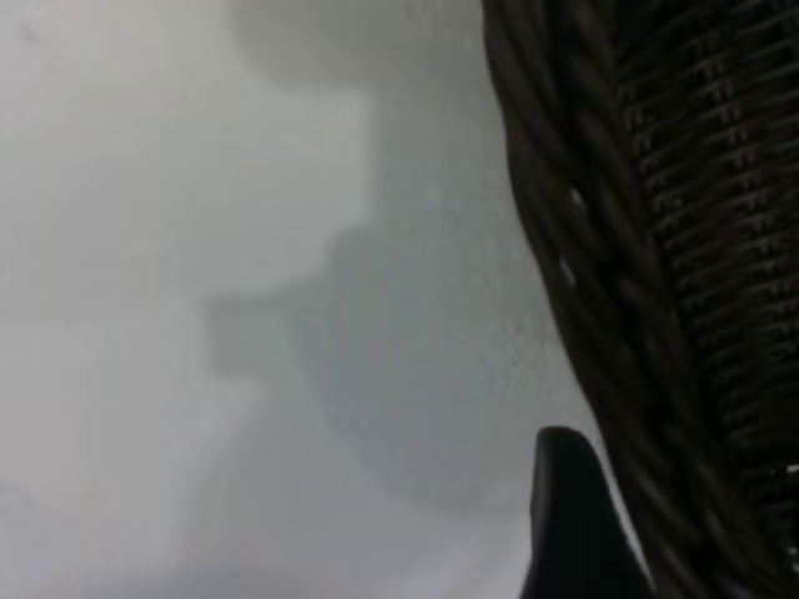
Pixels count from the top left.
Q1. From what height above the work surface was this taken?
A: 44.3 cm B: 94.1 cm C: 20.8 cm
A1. C

